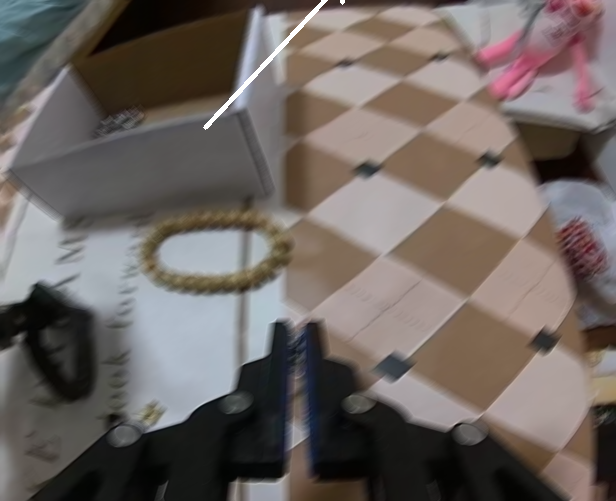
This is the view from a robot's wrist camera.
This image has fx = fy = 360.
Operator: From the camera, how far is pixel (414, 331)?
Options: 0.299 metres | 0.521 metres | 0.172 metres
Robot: 0.172 metres
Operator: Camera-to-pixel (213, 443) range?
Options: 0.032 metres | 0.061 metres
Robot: 0.061 metres
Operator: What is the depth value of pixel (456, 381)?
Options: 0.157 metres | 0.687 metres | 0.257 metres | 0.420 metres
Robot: 0.157 metres
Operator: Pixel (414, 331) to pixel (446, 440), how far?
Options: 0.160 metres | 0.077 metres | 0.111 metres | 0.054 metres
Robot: 0.111 metres
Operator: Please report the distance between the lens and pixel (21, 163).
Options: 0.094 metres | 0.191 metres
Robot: 0.191 metres
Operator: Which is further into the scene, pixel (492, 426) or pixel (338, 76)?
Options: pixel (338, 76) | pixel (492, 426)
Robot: pixel (338, 76)
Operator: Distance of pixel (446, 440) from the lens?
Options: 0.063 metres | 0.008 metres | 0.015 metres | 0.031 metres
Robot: 0.063 metres
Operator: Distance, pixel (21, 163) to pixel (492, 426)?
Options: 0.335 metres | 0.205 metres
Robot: 0.335 metres
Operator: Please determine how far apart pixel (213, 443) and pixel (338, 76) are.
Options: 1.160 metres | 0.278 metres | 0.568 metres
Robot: 0.278 metres
